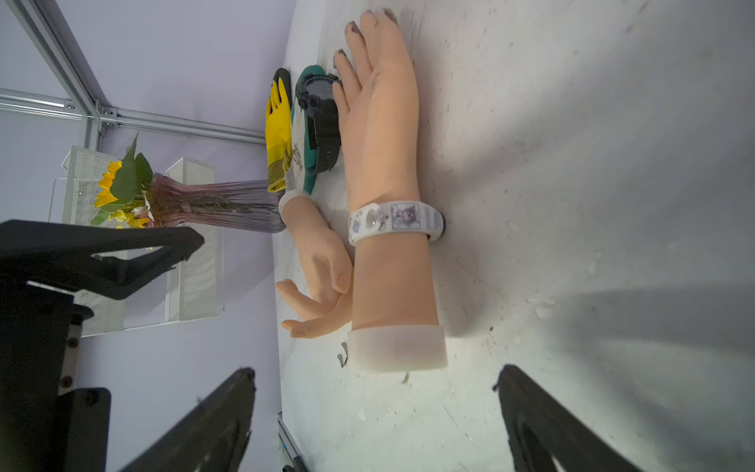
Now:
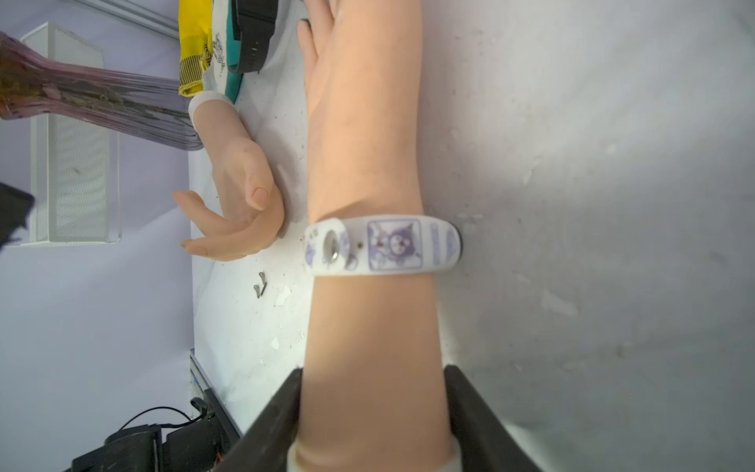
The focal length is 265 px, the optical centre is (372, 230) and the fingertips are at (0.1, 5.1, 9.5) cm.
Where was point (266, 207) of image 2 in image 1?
[348, 290]
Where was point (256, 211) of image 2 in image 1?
[340, 294]
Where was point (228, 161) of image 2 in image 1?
[313, 249]
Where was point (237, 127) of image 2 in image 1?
[316, 218]
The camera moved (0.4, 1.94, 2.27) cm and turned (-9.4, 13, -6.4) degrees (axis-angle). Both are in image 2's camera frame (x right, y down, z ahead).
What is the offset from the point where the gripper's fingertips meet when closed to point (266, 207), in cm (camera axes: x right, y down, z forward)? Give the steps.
In image 1: (348, 290)
Lens distortion: small, but non-square pixels can throw off triangulation
Depth by eye: about 19.4 cm
Right of the camera = (x - centre x) * depth / focal length = (266 - 372) * 19.4 / 265 = -7.8 cm
Down from the camera = (y - centre y) * depth / focal length = (207 - 230) * 19.4 / 265 = -1.7 cm
From the fingertips = (right, down, depth) - fingertips = (-7.8, -1.7, 19.4) - (0.1, 5.1, 9.5) = (-7.9, -6.8, 9.9) cm
Would the fingertips close on that exact spot? no
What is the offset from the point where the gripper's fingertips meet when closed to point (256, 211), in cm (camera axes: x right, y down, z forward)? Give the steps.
In image 1: (340, 294)
Lens distortion: small, but non-square pixels can throw off triangulation
Depth by eye: about 20.2 cm
Right of the camera: about -8.8 cm
Down from the camera: about -1.3 cm
From the fingertips = (right, down, depth) - fingertips = (-8.8, -1.3, 20.2) - (0.1, 5.1, 9.5) = (-8.9, -6.4, 10.7) cm
Would the fingertips close on that exact spot? no
